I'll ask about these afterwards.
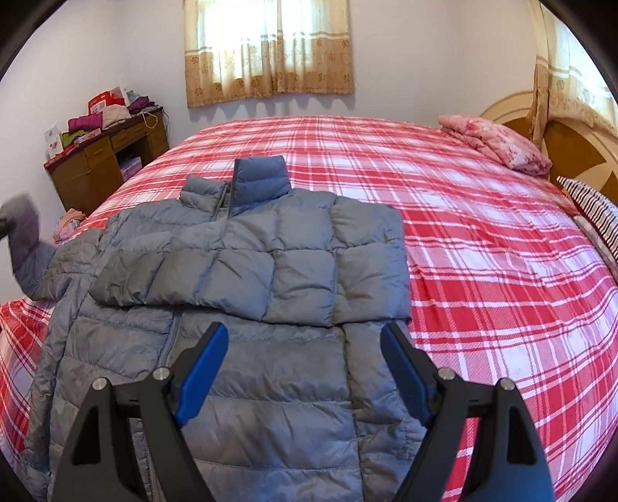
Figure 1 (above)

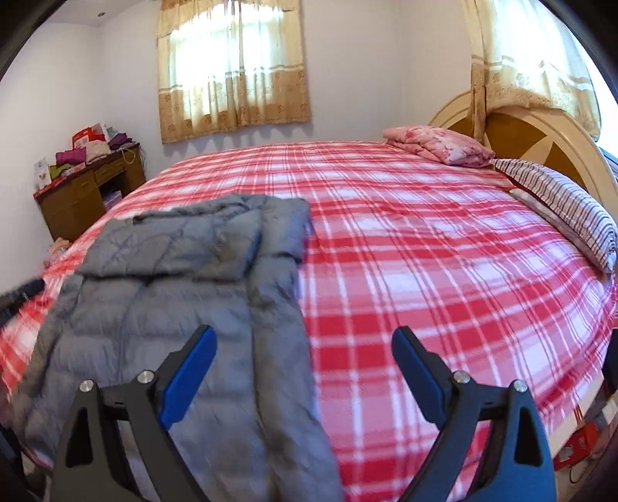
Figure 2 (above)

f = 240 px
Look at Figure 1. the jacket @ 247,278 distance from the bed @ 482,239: 37 centimeters.
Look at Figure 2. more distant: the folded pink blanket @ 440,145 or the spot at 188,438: The folded pink blanket @ 440,145.
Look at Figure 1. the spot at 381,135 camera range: 79 centimeters.
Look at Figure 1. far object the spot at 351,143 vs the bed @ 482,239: The spot at 351,143.
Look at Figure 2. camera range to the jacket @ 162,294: 27 centimeters.
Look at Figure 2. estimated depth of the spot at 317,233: 41 centimeters.
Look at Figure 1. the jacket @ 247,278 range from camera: 24 centimeters.
